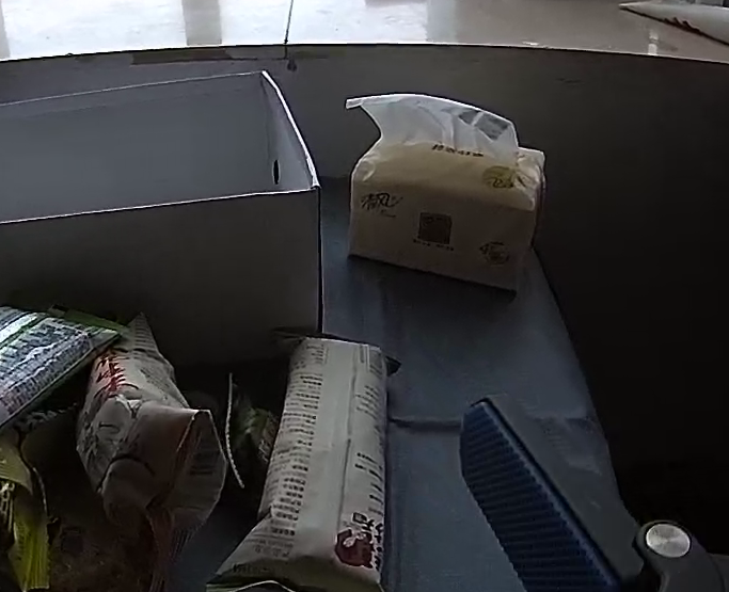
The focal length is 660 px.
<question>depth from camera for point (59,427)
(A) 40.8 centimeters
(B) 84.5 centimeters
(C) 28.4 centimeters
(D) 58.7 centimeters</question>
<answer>(C)</answer>
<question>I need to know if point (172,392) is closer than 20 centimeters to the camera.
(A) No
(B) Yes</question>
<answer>(A)</answer>
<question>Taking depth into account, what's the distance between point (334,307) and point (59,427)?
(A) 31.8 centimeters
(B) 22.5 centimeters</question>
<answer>(B)</answer>
